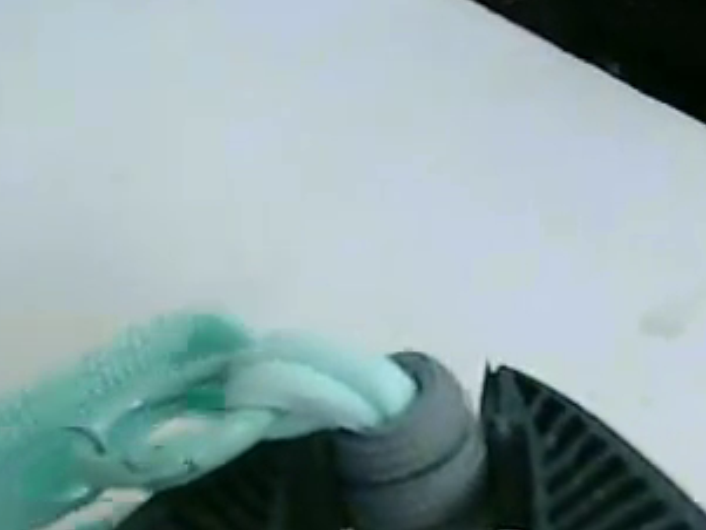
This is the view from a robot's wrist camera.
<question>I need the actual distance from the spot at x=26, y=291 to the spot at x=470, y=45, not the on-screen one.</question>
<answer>Somewhere around 22.9 centimeters.</answer>
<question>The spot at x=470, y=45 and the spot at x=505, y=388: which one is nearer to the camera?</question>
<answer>The spot at x=505, y=388, I think.</answer>
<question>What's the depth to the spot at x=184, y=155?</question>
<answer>I'd say 44.9 centimeters.</answer>
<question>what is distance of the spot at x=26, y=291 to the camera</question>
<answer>Around 40.4 centimeters.</answer>
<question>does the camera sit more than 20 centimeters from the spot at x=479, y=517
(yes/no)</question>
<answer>no</answer>
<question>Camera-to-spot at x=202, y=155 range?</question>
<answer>The spot at x=202, y=155 sits about 44.9 centimeters away.</answer>
